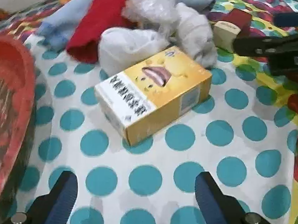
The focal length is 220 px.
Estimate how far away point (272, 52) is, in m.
0.141
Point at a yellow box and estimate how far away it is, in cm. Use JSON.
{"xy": [153, 93], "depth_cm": 16.5}
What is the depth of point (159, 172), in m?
0.159
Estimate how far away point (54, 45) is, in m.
0.255
